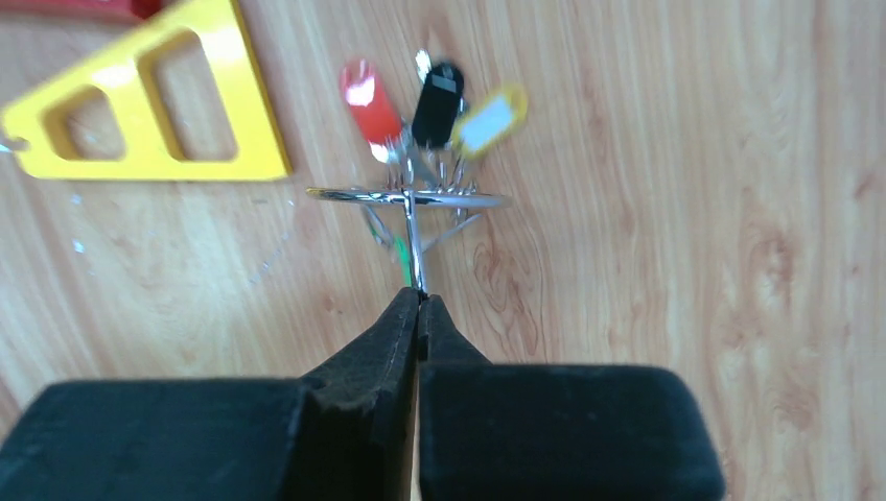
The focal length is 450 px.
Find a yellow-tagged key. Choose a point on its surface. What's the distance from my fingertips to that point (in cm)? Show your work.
Where the fingertips would meet: pixel (420, 302), depth ~ 14.9 cm
Yellow-tagged key: pixel (493, 119), depth ~ 25.7 cm
Forward = object depth - fingertip depth = 25.7 - 14.9 = 10.8 cm
Right of the fingertips ~ 3.8 cm
Down from the fingertips ~ -9.2 cm
Distance = sqrt(forward**2 + right**2 + down**2) = sqrt(10.8**2 + 3.8**2 + (-9.2)**2) = 14.7 cm
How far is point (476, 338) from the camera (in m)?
0.29
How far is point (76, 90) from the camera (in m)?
0.22
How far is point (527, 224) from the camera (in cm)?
27.3
